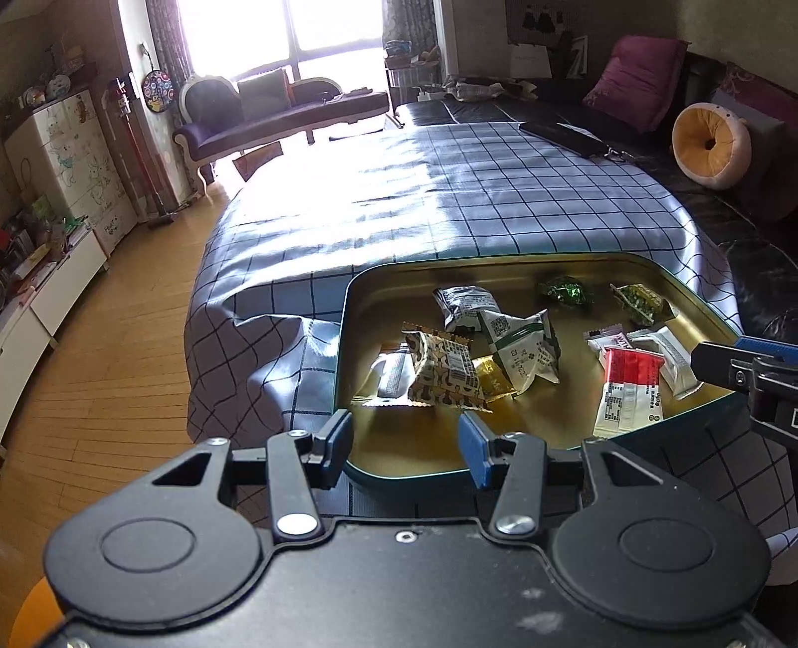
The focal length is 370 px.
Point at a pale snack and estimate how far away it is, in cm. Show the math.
Location: (461, 302)
Edges: (442, 310), (497, 307)
Apparent span = √((497 - 442)² + (310 - 307)²) = 55 px
True span ≈ 4.5 cm
Depth = focal length × true span / apparent span = 370 × 4.5 / 55 = 30.3 cm
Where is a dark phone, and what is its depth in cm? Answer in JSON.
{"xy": [577, 142], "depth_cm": 53.5}
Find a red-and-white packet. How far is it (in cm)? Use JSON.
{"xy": [630, 404], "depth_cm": 20.5}
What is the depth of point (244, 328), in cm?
33.2
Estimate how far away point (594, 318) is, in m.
0.295
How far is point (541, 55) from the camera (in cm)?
187.3
